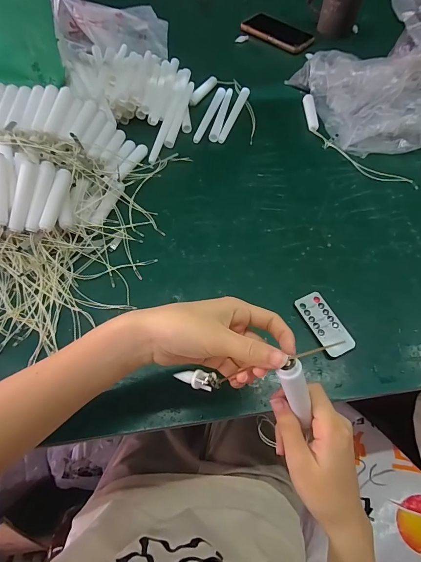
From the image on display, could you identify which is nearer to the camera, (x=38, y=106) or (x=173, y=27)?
(x=38, y=106)

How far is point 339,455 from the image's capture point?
253 millimetres

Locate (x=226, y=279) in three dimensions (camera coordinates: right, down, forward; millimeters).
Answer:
(22, -2, 445)

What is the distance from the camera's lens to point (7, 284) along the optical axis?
0.43m

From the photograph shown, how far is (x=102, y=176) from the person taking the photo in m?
0.49

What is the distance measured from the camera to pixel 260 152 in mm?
578

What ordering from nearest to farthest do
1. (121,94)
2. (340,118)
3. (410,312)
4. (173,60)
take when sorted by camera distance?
(410,312)
(121,94)
(340,118)
(173,60)

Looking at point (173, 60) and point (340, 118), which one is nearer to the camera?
point (340, 118)

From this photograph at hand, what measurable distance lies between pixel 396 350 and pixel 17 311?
1.579ft

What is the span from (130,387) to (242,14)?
0.96m

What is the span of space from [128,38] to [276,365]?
75.9 centimetres

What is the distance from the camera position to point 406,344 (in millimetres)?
403

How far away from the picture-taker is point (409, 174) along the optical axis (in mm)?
552

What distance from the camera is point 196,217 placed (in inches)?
19.90

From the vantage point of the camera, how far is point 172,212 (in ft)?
1.66

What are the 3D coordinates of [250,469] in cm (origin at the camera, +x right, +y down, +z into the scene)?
(6.7, 31.2, 53.5)

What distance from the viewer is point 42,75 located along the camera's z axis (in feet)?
1.86

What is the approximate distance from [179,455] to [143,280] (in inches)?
14.16

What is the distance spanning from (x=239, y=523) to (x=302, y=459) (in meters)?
0.29

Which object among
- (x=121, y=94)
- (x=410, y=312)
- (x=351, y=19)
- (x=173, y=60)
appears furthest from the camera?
(x=351, y=19)

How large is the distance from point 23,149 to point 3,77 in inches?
8.36

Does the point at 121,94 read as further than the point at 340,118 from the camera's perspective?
No

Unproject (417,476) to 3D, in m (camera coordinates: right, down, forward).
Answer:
(0.364, 0.344, 0.569)
